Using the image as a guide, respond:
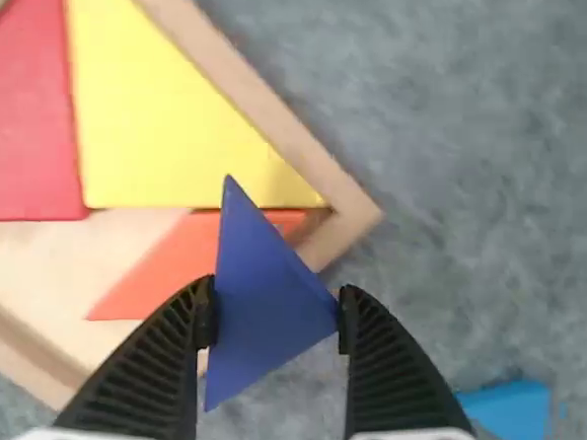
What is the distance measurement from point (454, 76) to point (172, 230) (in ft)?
0.321

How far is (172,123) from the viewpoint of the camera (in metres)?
0.126

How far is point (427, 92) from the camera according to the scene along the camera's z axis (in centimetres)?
14.0

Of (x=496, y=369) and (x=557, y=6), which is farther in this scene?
(x=496, y=369)

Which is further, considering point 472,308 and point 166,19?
point 472,308

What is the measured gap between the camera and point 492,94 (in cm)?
14.1

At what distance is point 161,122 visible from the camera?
12.6cm

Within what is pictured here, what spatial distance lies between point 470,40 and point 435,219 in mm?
55

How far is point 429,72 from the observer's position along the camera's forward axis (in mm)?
138

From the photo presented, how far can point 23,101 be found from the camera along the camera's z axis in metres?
0.122

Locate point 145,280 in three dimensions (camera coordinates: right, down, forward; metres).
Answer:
(-0.048, 0.020, 0.149)

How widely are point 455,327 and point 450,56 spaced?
91mm

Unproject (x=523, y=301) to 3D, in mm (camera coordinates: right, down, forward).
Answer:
(80, 28, 163)

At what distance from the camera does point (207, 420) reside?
17.2 cm

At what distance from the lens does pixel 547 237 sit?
15.6cm

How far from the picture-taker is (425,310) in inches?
6.38

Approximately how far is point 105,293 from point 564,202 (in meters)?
0.153

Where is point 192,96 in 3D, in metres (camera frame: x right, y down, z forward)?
(-0.027, -0.033, 0.124)

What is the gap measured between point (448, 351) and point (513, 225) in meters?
0.050

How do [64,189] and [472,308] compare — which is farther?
[472,308]

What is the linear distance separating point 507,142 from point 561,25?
0.036 m
